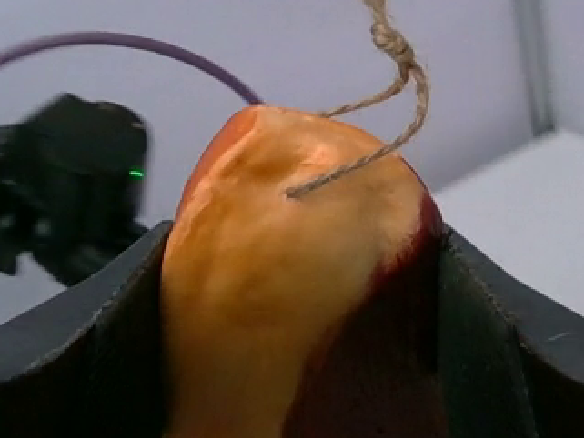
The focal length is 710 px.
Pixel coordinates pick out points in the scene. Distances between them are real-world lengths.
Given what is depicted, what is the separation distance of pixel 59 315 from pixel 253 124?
59 millimetres

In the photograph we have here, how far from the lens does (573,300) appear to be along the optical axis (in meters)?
0.764

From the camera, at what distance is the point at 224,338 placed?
135 millimetres

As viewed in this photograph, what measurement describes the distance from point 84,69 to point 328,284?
0.777 metres

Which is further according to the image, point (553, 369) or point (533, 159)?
point (533, 159)

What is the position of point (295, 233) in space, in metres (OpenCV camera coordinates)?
(0.001, 0.002, 0.134)

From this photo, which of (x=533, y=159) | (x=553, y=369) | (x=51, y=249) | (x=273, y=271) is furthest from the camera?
(x=533, y=159)

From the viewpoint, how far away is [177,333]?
13.6 centimetres

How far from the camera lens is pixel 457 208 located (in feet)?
3.139

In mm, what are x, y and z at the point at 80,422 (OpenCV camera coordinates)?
(-25, 24, 87)

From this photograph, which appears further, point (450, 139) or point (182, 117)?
point (450, 139)

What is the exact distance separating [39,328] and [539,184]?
0.927 meters

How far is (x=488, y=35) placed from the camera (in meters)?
1.033

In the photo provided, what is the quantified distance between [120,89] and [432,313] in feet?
2.576

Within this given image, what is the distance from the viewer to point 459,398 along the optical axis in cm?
12.2

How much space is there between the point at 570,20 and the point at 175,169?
596 mm

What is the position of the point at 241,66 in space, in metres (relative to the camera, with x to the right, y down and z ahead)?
(-0.066, -0.198, 0.909)

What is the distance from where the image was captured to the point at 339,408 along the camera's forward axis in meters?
0.139

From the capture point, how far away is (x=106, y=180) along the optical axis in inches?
14.73

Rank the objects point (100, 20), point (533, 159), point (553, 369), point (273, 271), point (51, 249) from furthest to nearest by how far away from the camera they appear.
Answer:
1. point (533, 159)
2. point (100, 20)
3. point (51, 249)
4. point (273, 271)
5. point (553, 369)

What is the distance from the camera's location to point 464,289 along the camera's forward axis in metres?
0.116

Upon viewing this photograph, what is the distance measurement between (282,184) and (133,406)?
5.0cm

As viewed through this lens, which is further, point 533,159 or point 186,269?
point 533,159
